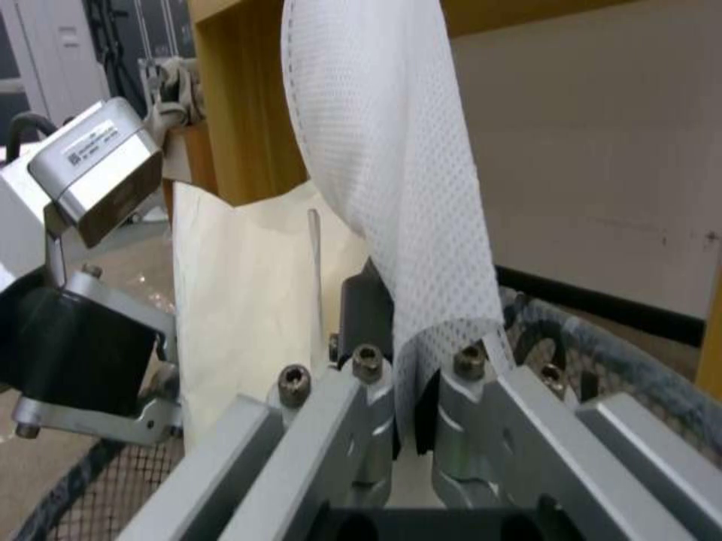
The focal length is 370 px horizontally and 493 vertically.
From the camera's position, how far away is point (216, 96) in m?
1.30

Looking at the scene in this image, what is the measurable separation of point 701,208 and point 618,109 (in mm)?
238

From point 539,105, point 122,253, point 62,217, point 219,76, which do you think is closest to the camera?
point 62,217

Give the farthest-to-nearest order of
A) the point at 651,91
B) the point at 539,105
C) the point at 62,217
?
the point at 539,105 → the point at 651,91 → the point at 62,217

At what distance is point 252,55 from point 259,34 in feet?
0.22

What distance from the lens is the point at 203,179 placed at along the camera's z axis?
1.43 m

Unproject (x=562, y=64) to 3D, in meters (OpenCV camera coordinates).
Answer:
(0.505, -0.396, 0.922)

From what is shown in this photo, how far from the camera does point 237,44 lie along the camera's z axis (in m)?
1.32

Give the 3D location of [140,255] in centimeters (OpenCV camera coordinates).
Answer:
(-99.5, -5.6, 162.3)

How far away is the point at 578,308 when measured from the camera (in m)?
1.01

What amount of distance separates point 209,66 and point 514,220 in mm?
1090

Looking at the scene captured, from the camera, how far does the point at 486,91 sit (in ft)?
3.51

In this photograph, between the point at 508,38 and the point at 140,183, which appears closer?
the point at 140,183

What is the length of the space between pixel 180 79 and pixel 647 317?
167.9cm

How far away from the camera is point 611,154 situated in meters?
0.89

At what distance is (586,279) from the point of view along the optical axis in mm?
994

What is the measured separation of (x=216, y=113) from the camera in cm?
131.1

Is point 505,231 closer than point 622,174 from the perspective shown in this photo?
No

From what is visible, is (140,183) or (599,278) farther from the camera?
(599,278)

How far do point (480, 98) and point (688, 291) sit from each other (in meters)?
0.63

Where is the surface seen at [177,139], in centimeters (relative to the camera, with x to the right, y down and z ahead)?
(-72.9, -39.3, 143.1)

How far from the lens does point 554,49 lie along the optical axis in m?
0.93

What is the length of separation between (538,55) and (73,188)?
3.516 feet
